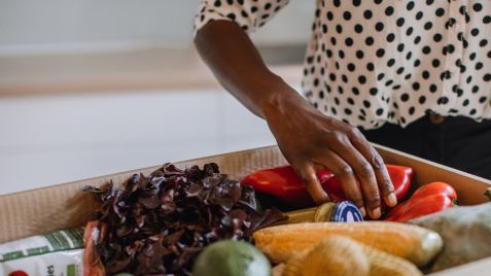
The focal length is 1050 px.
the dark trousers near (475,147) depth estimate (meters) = 1.686
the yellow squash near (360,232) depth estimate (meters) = 1.128
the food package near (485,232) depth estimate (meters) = 1.095
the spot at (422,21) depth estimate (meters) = 1.584
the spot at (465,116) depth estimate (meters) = 1.657
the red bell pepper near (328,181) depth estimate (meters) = 1.347
